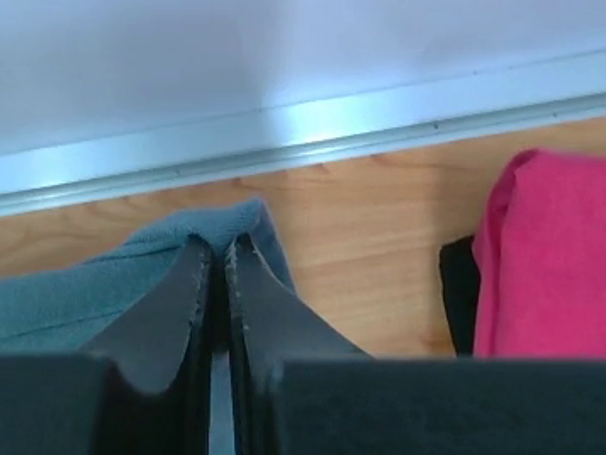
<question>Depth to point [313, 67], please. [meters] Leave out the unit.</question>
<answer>0.295</answer>
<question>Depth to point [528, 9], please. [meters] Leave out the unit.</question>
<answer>0.280</answer>
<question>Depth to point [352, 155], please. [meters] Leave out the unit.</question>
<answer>0.327</answer>
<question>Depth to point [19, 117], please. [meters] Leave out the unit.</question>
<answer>0.283</answer>
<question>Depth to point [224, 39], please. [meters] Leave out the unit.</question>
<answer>0.250</answer>
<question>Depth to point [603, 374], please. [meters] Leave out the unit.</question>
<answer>0.037</answer>
